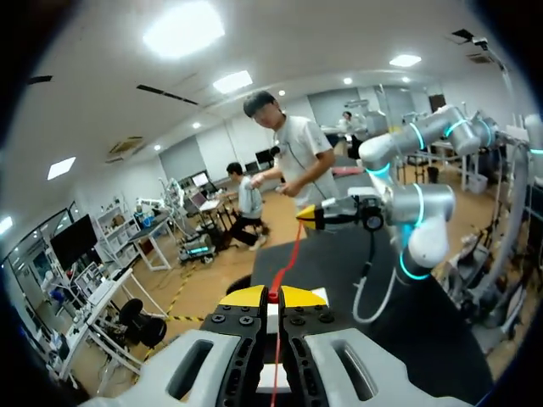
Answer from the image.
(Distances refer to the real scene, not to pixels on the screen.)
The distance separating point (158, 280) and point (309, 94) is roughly 5.77 metres.
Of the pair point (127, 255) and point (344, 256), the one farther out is point (127, 255).
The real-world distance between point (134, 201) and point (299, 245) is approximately 5.11 metres.
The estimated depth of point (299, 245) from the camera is 0.91 metres.
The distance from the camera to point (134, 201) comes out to 3.92 metres.
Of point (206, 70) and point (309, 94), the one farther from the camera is point (309, 94).
